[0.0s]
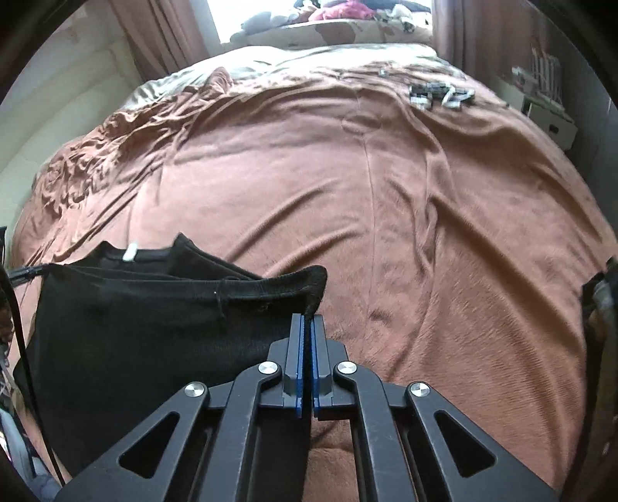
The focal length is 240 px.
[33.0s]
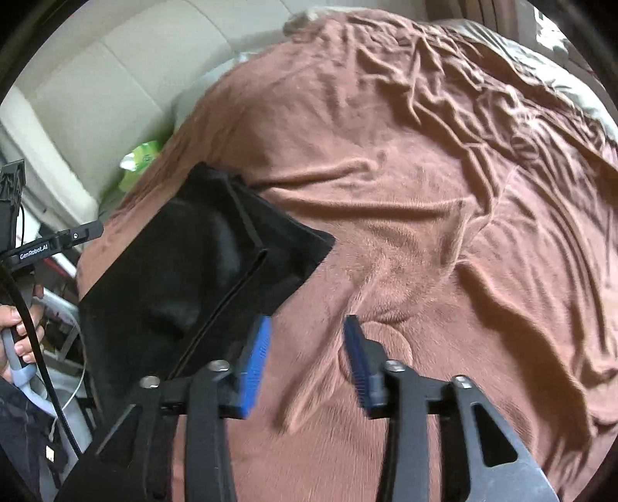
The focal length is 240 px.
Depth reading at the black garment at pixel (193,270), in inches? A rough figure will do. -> 8
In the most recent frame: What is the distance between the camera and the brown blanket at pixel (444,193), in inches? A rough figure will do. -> 8
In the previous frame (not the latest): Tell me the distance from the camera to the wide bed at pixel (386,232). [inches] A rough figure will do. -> 8
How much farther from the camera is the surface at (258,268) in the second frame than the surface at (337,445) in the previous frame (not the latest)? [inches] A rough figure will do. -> 3
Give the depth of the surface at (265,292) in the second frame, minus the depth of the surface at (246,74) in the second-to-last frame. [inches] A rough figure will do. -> -15
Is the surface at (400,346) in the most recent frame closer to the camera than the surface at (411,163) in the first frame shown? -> yes
